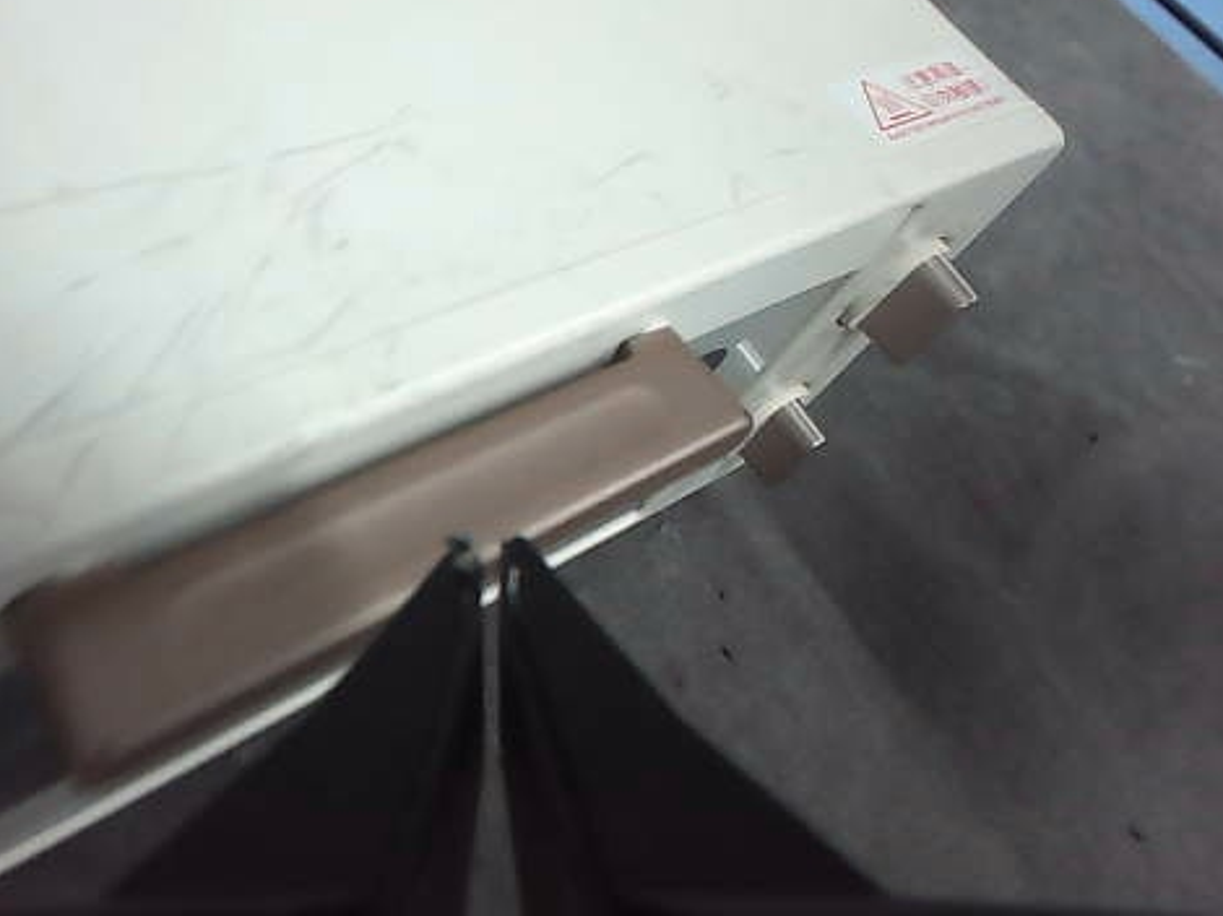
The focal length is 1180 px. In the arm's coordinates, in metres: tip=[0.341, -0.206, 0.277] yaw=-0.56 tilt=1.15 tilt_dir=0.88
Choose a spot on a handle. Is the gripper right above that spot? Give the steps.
Handle: pixel (344, 568)
Going straight down, the gripper lands at: (407, 696)
Error right in the image ~ -0.008 m
Error up in the image ~ 0.026 m
Image right, in the arm's axes = (cos(yaw), sin(yaw)) = (cos(-0.56), sin(-0.56)) = (0.847, -0.531)
Image up, in the arm's axes = (-sin(yaw), cos(yaw)) = (0.531, 0.847)
Move = error right * image right + error up * image up = -0.008 * (0.847, -0.531) + 0.026 * (0.531, 0.847) = (0.007, 0.026) m
New position = tip + move = (0.341, -0.206) + (0.007, 0.026) = (0.348, -0.180) m
Length of the move = sqrt(0.007**2 + 0.026**2) = 0.027 m
Lined up (within 0.02 m)? 0.027 >= 0.02, so no
